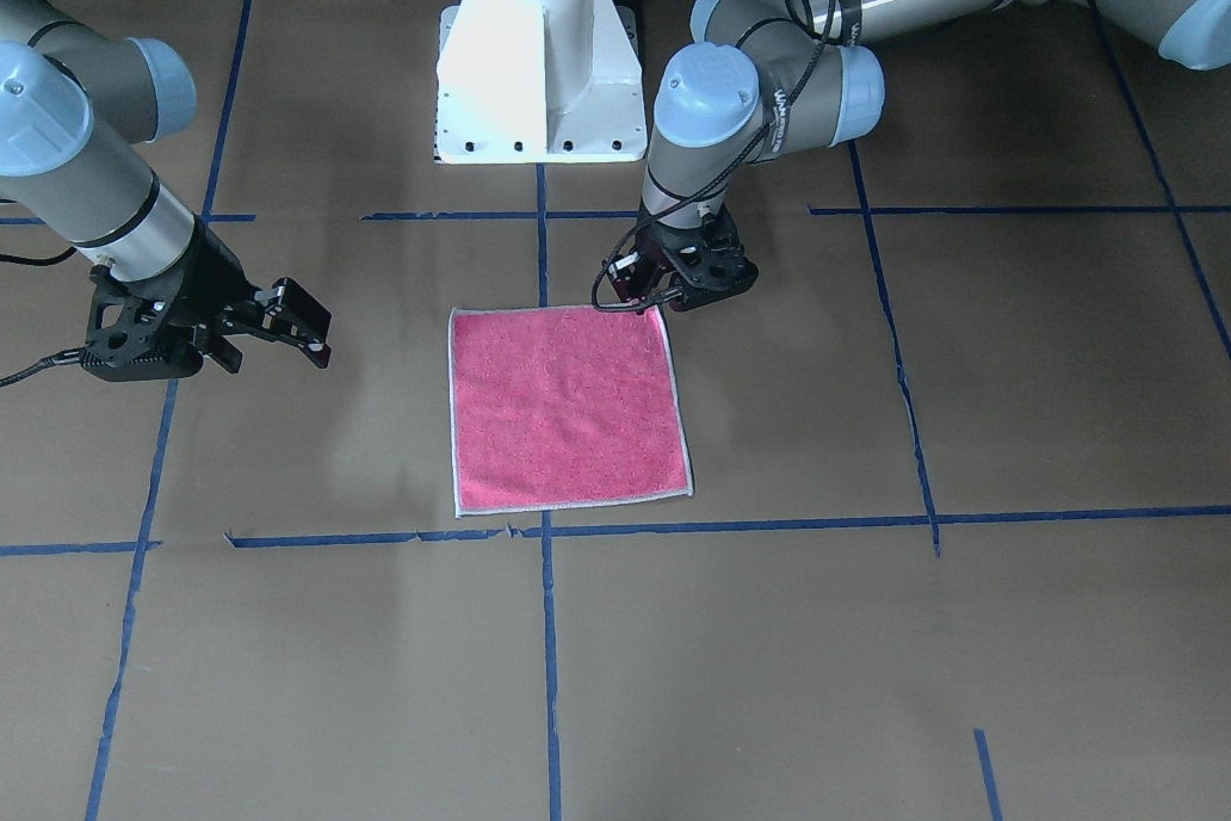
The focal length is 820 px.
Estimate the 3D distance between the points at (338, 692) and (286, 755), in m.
0.068
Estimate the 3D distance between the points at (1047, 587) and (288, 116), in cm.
103.7
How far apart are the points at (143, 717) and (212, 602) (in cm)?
11.4
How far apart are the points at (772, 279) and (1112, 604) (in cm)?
49.3
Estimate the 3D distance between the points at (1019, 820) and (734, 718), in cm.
26.8
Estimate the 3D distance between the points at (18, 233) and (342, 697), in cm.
67.7
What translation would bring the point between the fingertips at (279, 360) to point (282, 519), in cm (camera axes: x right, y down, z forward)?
-2.5, 15.3, 6.9
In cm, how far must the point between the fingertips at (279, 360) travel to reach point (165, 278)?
17.4
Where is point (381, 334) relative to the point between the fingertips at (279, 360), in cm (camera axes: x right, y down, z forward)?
4.8, -4.4, 16.6
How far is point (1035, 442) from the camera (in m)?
0.898
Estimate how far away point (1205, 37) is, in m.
0.710
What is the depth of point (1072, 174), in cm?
106.3
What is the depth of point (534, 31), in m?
0.923
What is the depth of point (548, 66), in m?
0.954
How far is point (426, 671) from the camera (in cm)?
77.6
